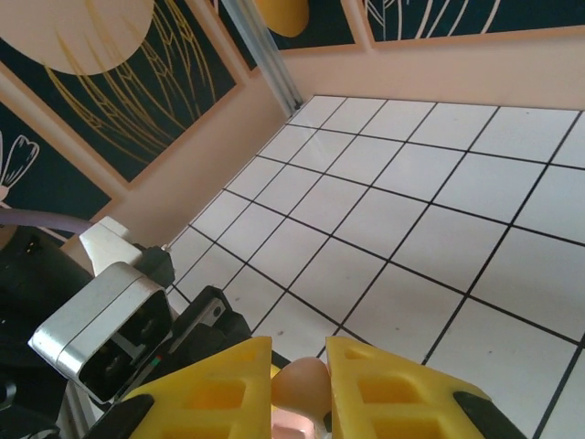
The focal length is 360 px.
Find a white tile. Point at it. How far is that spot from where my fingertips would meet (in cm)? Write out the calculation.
Where the fingertips would meet: at (300, 356), depth ≈ 9.3 cm
White tile: at (450, 244), depth ≈ 42.2 cm
Ahead = object depth − fingertip depth = 42.2 − 9.3 = 32.9 cm
Right of the fingertips ≈ 18.3 cm
Down from the fingertips ≈ -0.9 cm
Distance = √(ahead² + right² + down²) = √(32.9² + 18.3² + (-0.9)²) = 37.7 cm
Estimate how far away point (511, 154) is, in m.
0.464
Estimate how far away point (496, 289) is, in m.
0.365
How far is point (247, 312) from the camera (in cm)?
49.7
